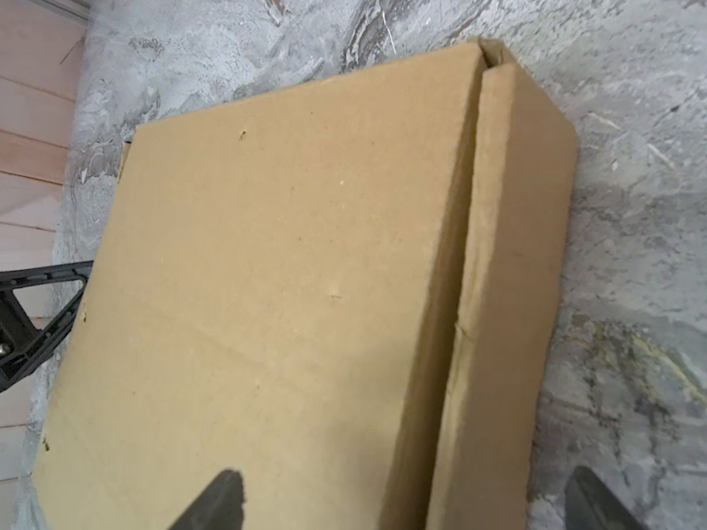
In the pointing direction, the distance still to close between the jaws and the box near (313, 331) is 0.047 m.
The in-plane displacement between the gripper axis and the box near (313, 331) amounts to 0.024 m left and 0.002 m up.
